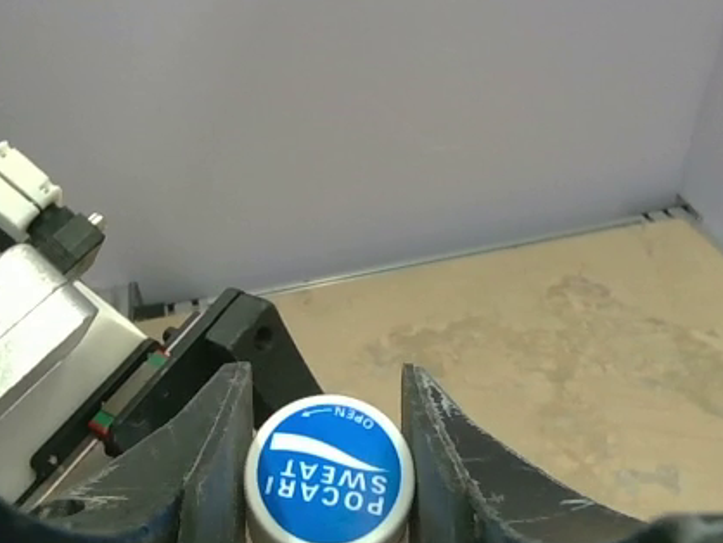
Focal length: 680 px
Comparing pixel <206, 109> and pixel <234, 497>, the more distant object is pixel <206, 109>.
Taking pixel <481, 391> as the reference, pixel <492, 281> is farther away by 14.0 cm.
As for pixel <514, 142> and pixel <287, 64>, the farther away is pixel <514, 142>.
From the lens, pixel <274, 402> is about 20.6 cm away.
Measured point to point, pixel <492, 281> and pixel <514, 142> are 17.5 cm apart.
